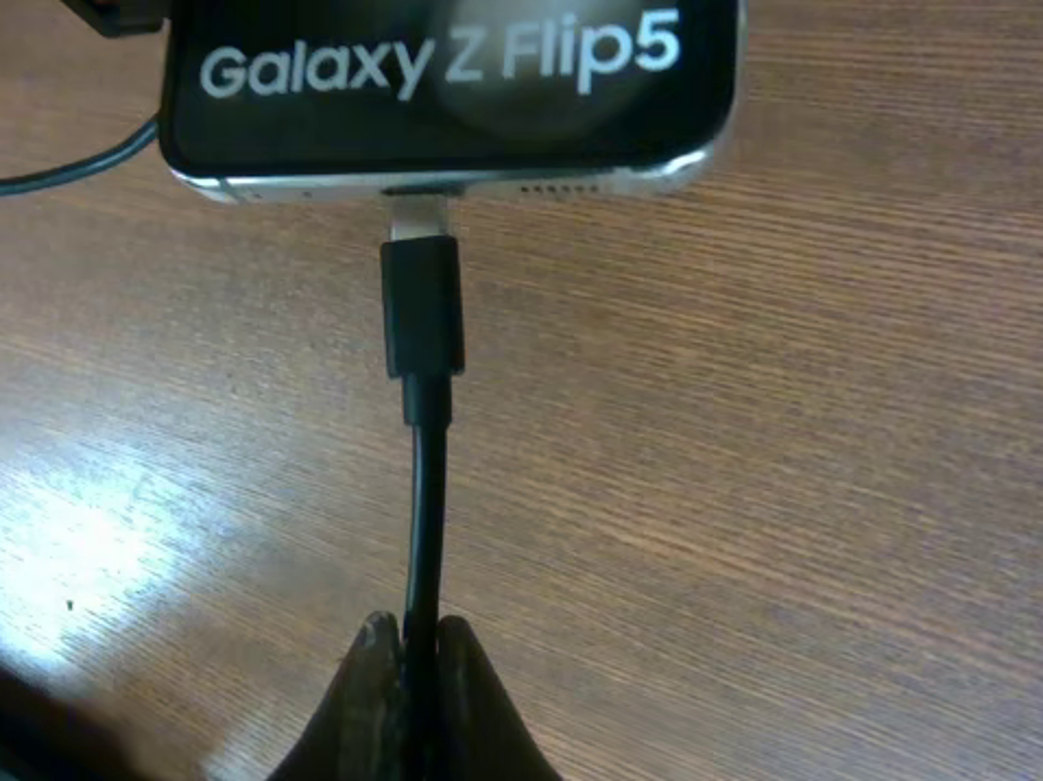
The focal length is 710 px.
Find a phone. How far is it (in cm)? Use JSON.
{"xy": [339, 99], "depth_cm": 8.6}
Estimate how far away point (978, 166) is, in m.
0.19
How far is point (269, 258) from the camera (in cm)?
27.3
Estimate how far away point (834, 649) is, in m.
0.19
